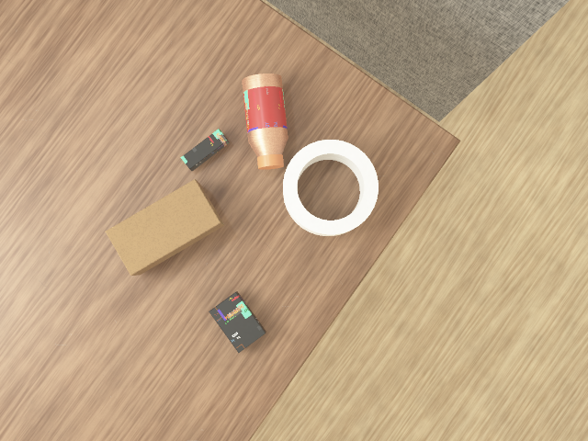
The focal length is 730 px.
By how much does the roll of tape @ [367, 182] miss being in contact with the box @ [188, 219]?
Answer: Approximately 76 mm.
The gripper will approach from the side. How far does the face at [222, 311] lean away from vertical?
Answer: Approximately 90°.
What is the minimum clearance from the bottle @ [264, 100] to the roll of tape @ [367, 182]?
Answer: Approximately 5 mm.
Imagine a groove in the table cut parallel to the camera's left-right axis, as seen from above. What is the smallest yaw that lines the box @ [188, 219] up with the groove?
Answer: Approximately 31°.
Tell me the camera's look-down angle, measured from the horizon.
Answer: Approximately 86°.
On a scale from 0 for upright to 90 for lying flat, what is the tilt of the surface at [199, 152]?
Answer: Approximately 89°.
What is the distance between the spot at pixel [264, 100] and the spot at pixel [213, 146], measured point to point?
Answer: Approximately 81 mm.
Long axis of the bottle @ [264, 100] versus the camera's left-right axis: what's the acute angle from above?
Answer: Approximately 84°.
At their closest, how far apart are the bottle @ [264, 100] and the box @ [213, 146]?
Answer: Approximately 23 mm.
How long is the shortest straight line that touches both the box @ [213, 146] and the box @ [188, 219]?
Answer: Approximately 18 mm.
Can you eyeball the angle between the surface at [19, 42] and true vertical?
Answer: Approximately 90°.
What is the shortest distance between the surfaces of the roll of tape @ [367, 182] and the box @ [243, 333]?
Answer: Approximately 107 mm.
